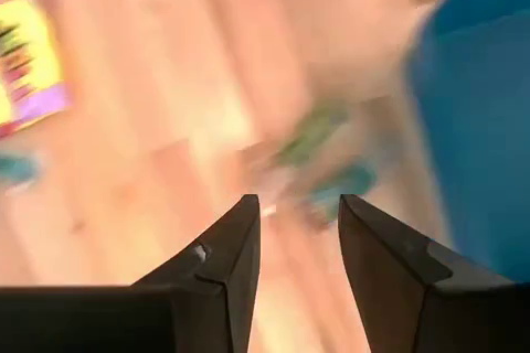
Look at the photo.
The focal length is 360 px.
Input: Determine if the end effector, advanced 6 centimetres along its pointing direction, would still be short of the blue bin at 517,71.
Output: yes
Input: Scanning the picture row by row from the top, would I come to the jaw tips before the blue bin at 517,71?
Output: No.
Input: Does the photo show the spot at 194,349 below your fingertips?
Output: Yes.
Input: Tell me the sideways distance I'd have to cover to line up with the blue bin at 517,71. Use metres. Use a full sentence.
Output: Relative to the jaws, the side-to-side position of the blue bin at 517,71 is 0.135 metres right.
